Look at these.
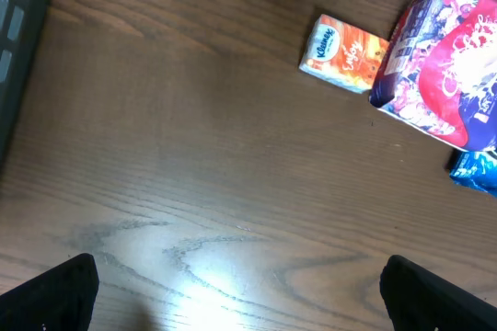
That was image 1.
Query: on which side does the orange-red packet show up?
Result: right
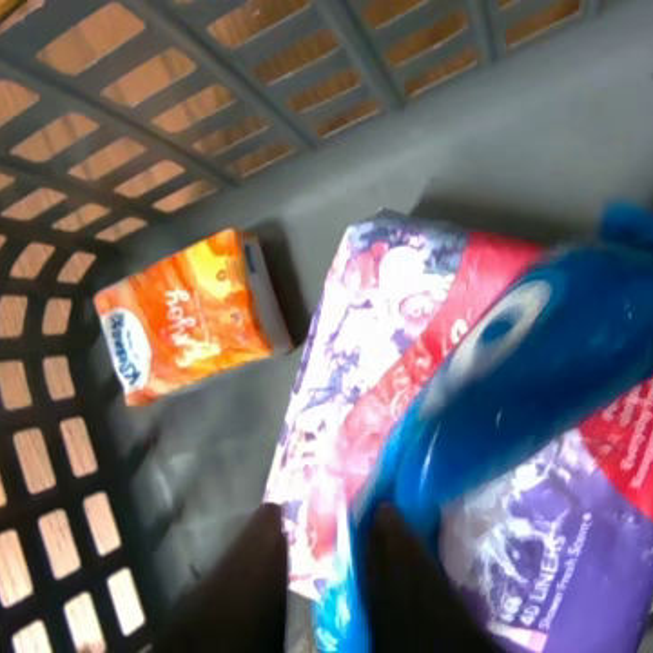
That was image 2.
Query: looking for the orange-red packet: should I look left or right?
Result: left
